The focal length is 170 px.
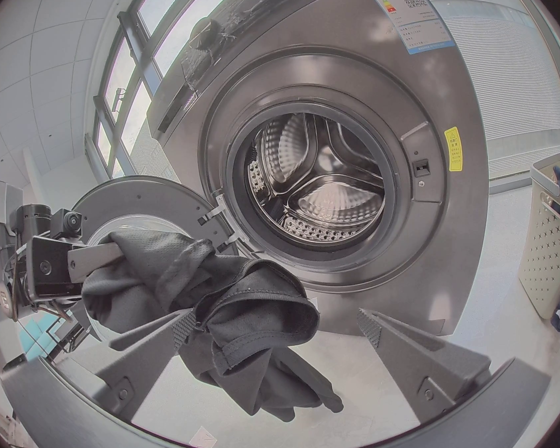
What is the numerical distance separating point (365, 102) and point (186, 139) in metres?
0.344

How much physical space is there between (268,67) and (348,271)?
0.378m

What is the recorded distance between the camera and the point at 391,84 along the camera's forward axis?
14.5 centimetres

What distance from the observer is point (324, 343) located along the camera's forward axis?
47.5 centimetres

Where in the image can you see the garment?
(245, 314)

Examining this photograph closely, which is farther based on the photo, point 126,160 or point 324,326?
point 126,160

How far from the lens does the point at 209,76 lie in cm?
21.8

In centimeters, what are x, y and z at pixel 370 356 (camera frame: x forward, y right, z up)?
(37.6, 25.8, -36.8)

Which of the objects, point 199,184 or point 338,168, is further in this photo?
point 338,168

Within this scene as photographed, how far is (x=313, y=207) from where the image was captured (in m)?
0.618

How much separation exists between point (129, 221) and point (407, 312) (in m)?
0.624

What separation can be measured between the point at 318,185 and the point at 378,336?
1.754ft

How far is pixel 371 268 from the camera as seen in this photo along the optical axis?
29.9cm

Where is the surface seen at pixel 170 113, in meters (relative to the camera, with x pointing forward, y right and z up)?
(0.290, -0.235, 0.240)

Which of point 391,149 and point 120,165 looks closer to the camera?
point 391,149

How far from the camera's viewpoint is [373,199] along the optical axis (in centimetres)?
51.2

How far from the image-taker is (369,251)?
279mm

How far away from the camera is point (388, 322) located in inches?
2.90
